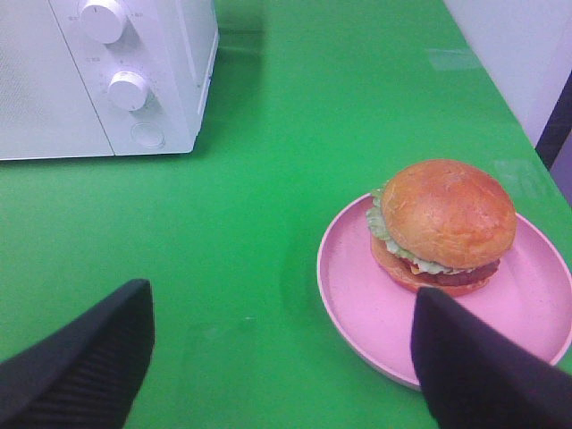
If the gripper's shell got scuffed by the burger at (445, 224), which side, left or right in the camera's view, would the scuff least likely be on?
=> Left.
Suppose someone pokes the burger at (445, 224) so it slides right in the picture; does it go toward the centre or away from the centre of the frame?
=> Away from the centre.
